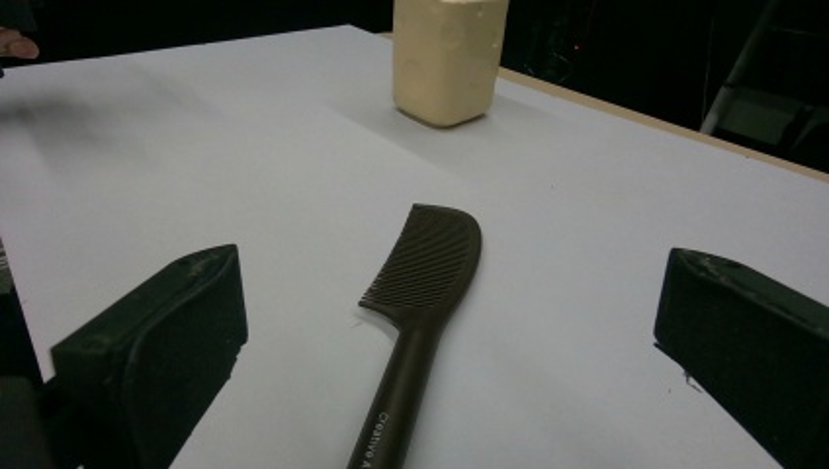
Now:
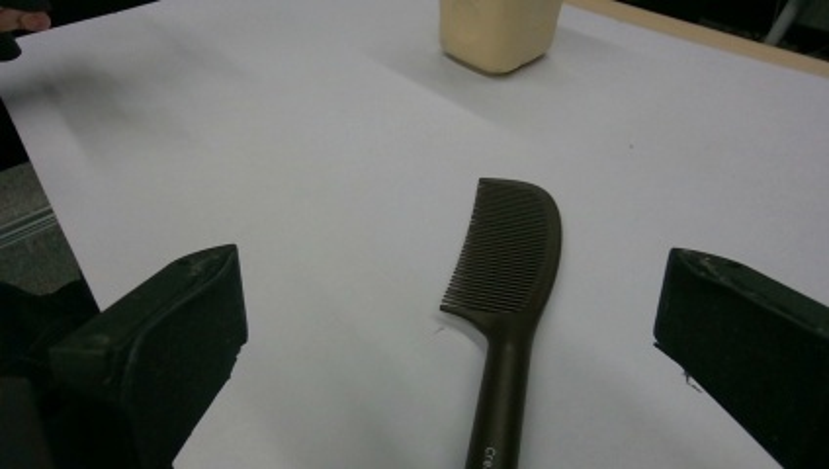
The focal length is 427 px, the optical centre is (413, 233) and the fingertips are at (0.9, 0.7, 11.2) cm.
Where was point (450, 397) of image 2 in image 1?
[357, 382]
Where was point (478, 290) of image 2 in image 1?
[395, 289]
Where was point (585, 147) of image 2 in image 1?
[512, 185]
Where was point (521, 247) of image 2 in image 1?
[441, 256]
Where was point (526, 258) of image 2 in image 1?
[445, 265]
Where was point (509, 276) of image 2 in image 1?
[426, 279]
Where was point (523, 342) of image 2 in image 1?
[430, 332]
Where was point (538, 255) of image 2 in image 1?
[457, 262]
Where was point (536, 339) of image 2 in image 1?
[447, 331]
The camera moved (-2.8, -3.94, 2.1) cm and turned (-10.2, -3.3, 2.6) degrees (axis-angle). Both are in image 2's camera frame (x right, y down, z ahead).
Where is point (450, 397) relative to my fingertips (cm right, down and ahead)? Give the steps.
In image 1: (357, 382)
Lens distortion: small
Without the rotation = (357, 382) rotated by (10.2, 3.3, -2.6) degrees = (389, 302)
Parallax in y = 302 − 397 = -95 px
Pixels from centre = 302 − 233 = 69 px
Depth = (focal length × move down − pixels from centre × move ahead) ÷ parallax = (427 × (-3.94) − 69 × 2.1) ÷ (-95) = (-1682.38 − 144.9) ÷ (-95) = -1827.28 ÷ (-95) = 19.2 cm
Right of the camera = (x − centre x) × depth ÷ focal length = (450 − 413) × 19.2 ÷ 427 = 1.7 cm
Down from the camera = (y − centre y) × depth ÷ focal length = (397 − 233) × 19.2 ÷ 427 = 7.4 cm
From the fingertips = (right, down, depth) − fingertips = (1.7, 7.4, 19.2) − (0.9, 0.7, 11.2) = (0.8, 6.7, 8.0) cm
Between the fingers? no
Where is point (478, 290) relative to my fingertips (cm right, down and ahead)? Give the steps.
In image 1: (395, 289)
Lens distortion: small
Without the rotation = (395, 289) rotated by (10.2, 3.3, -2.6) degrees = (421, 213)
Parallax in y = 213 − 290 = -77 px
Pixels from centre = 213 − 233 = -20 px
Depth = (focal length × move down − pixels from centre × move ahead) ÷ parallax = (427 × (-3.94) − (-20) × 2.1) ÷ (-77) = (-1682.38 − (-42)) ÷ (-77) = -1640.38 ÷ (-77) = 21.3 cm
Right of the camera = (x − centre x) × depth ÷ focal length = (478 − 413) × 21.3 ÷ 427 = 3.2 cm
Down from the camera = (y − centre y) × depth ÷ focal length = (290 − 233) × 21.3 ÷ 427 = 2.8 cm
From the fingertips = (right, down, depth) − fingertips = (3.2, 2.8, 21.3) − (0.9, 0.7, 11.2) = (2.3, 2.1, 10.1) cm
Between the fingers? no
